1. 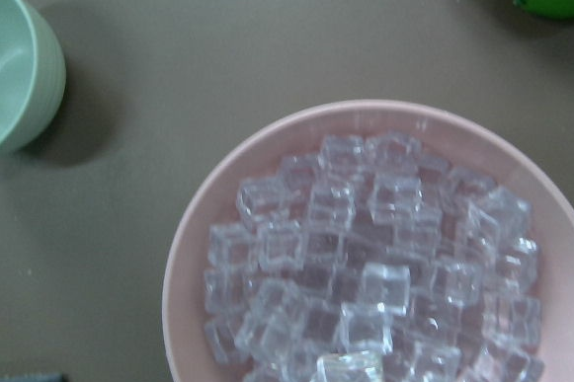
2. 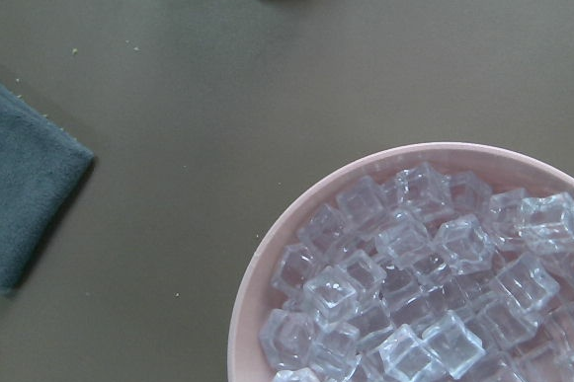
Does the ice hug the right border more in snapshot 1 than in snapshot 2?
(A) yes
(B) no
(A)
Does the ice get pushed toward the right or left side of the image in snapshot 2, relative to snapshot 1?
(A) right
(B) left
(B)
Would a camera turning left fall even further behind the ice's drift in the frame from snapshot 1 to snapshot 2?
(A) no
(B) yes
(A)
